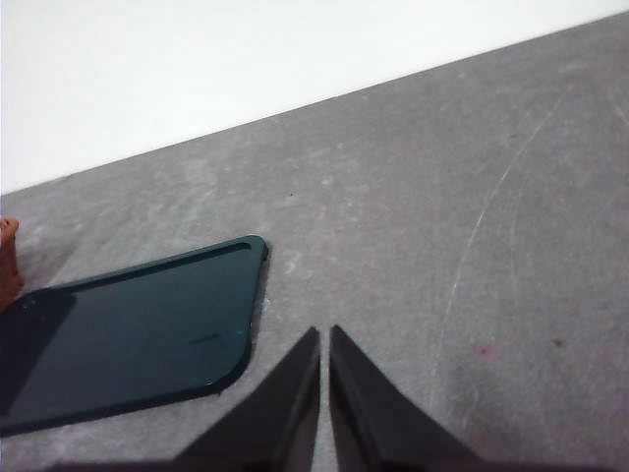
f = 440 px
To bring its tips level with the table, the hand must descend 4.6 in.
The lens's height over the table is 8.1 in.
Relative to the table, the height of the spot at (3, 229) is 2.5 in.
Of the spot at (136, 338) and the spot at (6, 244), the spot at (6, 244) is higher.
